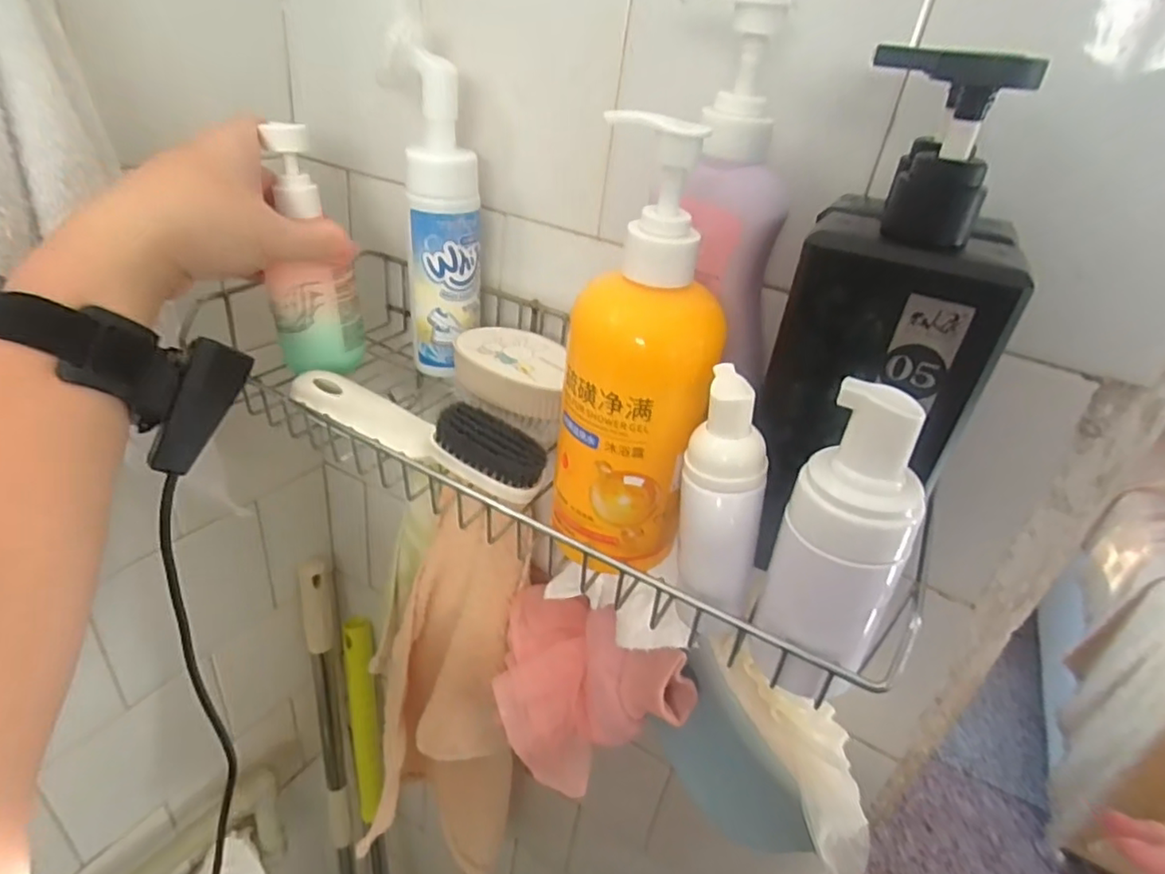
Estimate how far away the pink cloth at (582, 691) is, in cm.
45.8
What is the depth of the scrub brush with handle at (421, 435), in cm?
36.5
